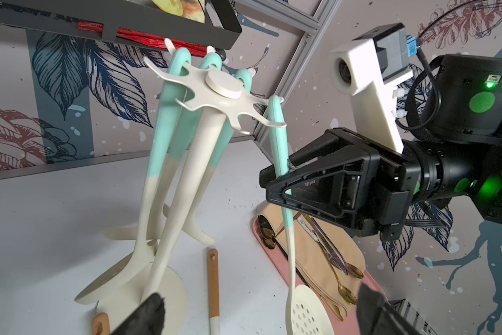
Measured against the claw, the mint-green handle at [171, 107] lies left.
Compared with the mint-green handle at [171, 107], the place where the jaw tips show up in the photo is lower.
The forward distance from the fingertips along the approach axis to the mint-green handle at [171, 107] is 11.0 centimeters.
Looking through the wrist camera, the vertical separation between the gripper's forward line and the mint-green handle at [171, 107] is 5.0 centimeters up.
